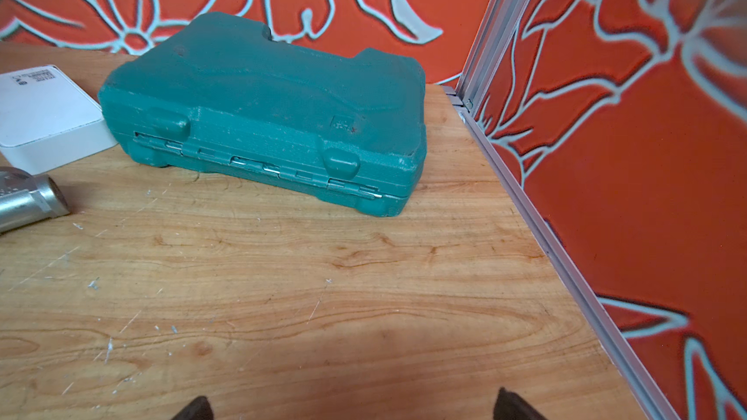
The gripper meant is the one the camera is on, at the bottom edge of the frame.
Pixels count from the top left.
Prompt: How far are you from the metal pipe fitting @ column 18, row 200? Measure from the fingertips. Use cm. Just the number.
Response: 23.3

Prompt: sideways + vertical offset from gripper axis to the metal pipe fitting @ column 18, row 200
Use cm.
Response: 20.6 left, 3.1 up

